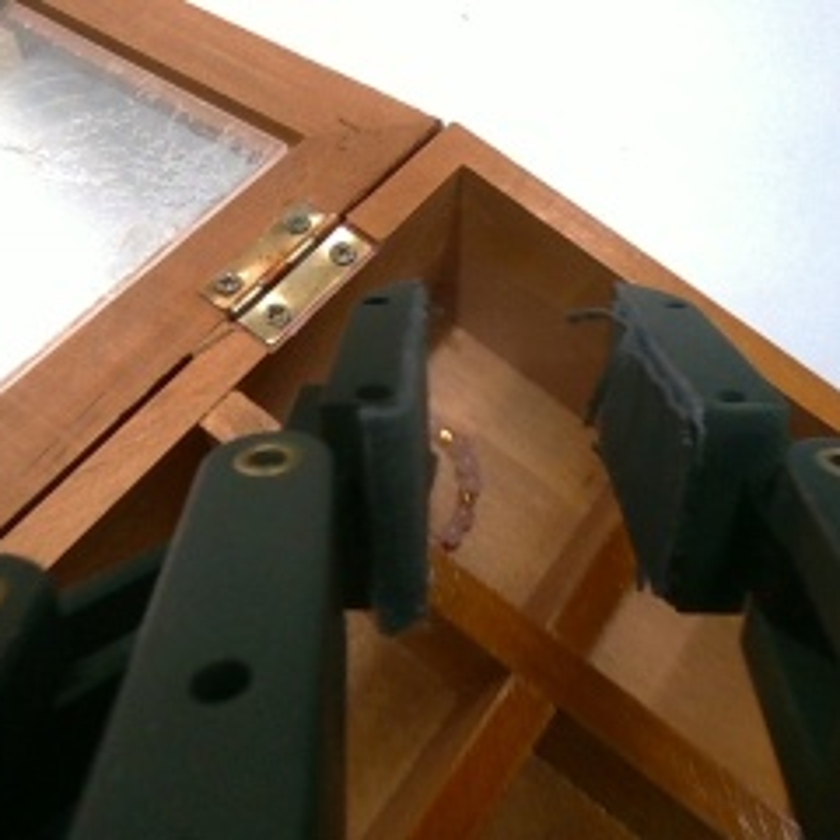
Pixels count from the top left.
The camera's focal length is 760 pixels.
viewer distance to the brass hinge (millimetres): 123
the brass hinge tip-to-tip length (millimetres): 23
